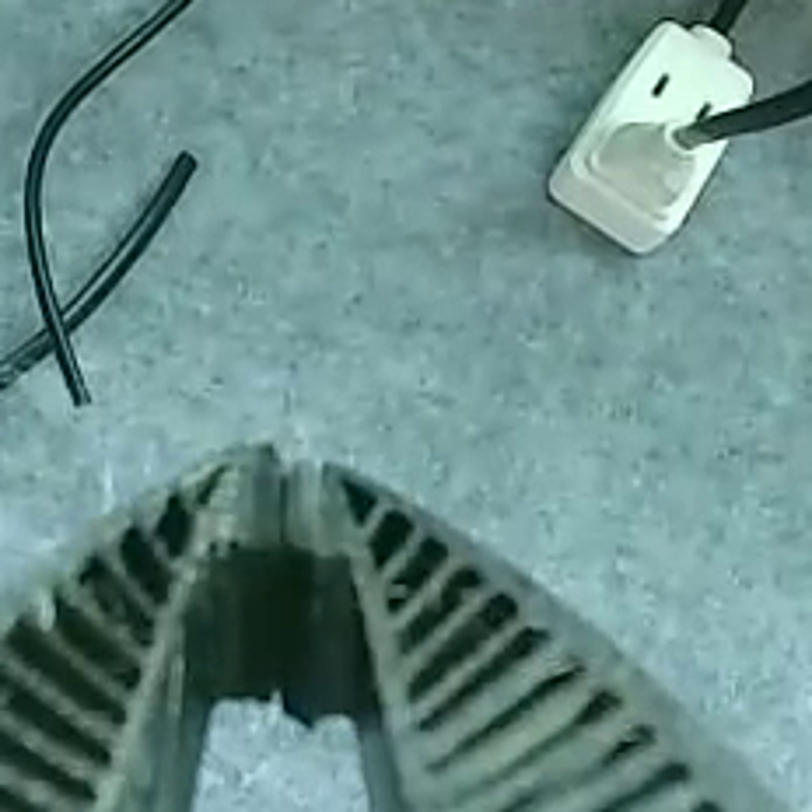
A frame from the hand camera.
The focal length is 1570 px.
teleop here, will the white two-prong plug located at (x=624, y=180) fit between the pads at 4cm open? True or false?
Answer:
true
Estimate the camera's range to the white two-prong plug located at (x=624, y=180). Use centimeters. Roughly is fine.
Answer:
The depth is 35cm.
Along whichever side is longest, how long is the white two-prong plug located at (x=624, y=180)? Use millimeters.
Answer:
Looks like 53mm.
